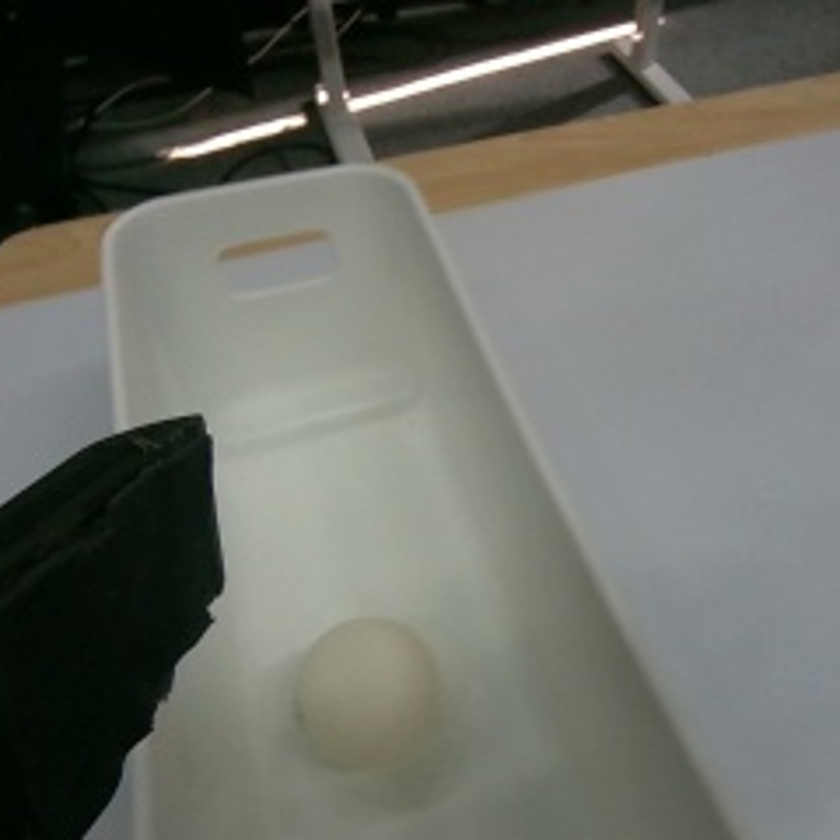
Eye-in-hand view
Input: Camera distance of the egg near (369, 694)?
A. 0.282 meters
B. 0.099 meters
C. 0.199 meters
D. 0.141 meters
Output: C
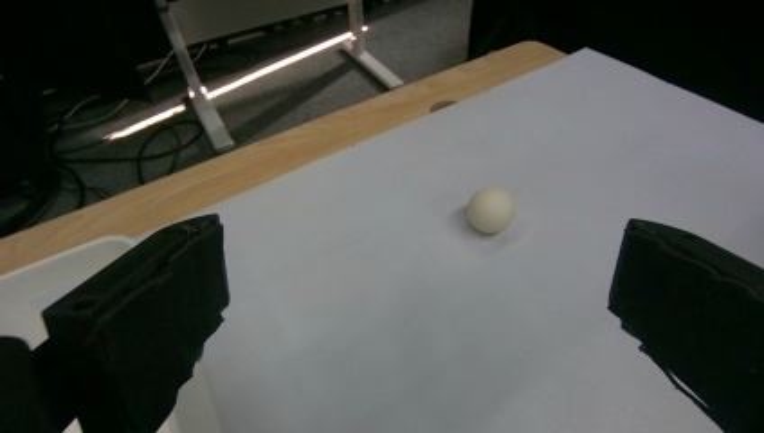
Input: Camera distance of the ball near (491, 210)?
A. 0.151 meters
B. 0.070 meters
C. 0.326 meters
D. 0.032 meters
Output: C
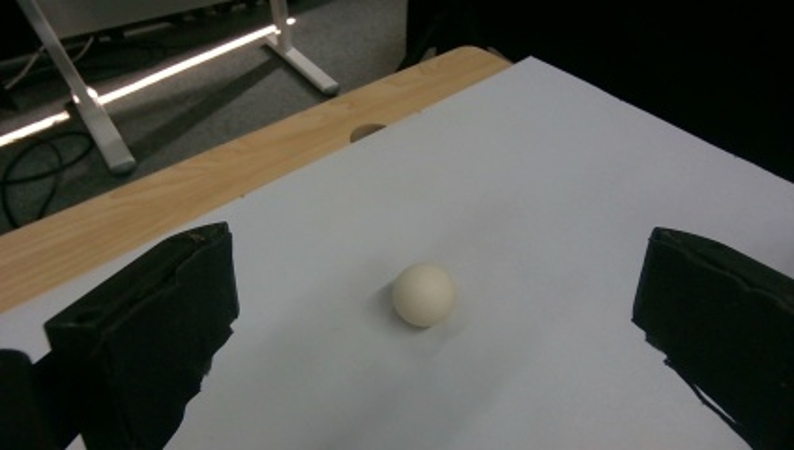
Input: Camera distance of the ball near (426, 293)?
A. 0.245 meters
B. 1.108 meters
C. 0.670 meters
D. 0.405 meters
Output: A
